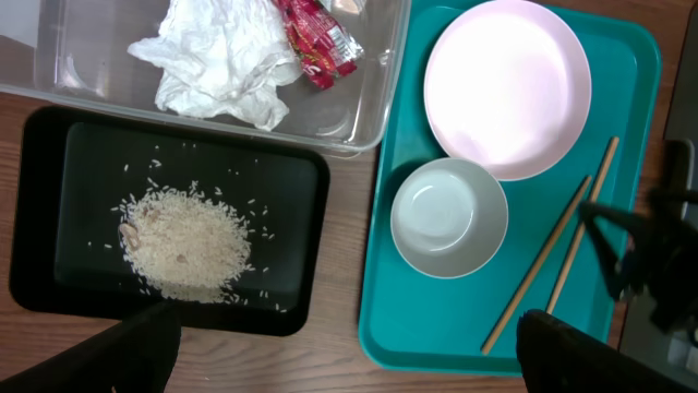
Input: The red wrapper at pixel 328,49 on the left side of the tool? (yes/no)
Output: yes
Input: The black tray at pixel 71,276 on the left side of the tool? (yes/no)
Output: yes
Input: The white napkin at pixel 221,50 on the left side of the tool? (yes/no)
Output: yes
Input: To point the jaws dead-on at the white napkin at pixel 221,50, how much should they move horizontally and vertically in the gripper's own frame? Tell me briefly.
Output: Move 4.8 in left and 2.0 in up.
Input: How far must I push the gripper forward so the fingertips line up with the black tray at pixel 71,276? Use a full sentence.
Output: Counting only the direction the gripper points, the black tray at pixel 71,276 is ahead of the jaw tips by 8.5 in.
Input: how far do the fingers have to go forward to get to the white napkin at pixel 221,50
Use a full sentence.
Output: Along the tool axis, the white napkin at pixel 221,50 sits beyond the tool tip by 11.3 in.
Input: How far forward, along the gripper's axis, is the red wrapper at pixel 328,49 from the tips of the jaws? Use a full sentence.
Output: The remaining forward travel before the fingers are even with the red wrapper at pixel 328,49 is 11.7 in.
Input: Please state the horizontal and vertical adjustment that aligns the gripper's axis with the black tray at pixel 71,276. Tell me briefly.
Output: Move the gripper 11.3 in left and 6.3 in down.
